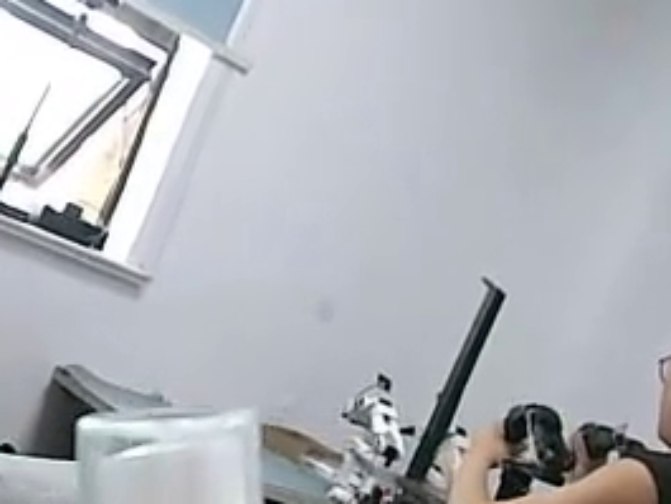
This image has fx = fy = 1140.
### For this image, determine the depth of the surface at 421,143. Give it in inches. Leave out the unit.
119.8

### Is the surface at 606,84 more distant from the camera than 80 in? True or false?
True

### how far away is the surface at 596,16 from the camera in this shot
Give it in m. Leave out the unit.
3.266

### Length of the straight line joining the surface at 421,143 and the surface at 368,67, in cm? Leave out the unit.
27.5

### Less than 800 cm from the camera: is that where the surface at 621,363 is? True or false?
True

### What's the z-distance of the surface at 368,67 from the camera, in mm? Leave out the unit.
2879

